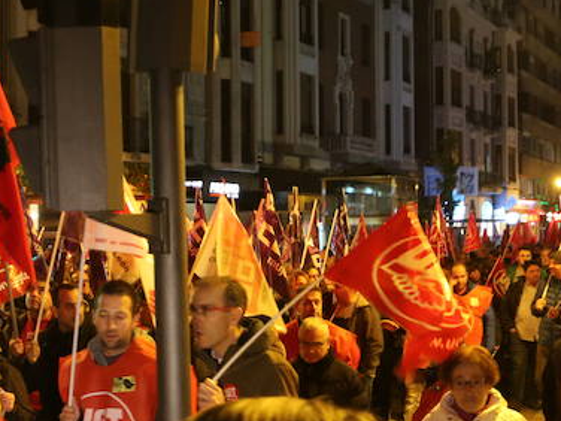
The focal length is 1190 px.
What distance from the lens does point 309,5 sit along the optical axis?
4938cm

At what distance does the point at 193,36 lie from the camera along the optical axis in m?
4.17

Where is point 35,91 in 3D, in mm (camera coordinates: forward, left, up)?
(4161, 863, 417)

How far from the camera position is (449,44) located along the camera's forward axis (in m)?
66.9

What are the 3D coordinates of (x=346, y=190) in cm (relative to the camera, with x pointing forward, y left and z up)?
(4599, -253, 76)

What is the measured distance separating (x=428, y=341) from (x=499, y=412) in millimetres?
2679

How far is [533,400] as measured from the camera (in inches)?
608

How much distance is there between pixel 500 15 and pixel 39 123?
7625cm

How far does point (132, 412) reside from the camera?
5994 millimetres

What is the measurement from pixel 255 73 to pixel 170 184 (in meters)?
41.8

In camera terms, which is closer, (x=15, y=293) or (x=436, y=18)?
(x=15, y=293)

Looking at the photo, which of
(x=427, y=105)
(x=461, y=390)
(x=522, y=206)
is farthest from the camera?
(x=427, y=105)

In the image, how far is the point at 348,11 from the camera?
54.5 meters

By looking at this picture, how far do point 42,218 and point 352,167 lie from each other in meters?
36.5

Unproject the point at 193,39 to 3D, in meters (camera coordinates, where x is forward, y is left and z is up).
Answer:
(4.16, 0.31, 0.59)

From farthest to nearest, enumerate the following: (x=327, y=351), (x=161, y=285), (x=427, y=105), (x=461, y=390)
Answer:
(x=427, y=105), (x=327, y=351), (x=461, y=390), (x=161, y=285)

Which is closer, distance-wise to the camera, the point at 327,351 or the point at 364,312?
the point at 327,351

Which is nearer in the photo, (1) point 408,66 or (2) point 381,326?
(2) point 381,326

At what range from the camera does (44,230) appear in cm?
1684

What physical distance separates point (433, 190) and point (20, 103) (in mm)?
36060

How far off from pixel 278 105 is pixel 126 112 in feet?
40.9

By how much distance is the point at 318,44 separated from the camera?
51.0 meters

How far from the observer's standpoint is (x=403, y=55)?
61650 millimetres
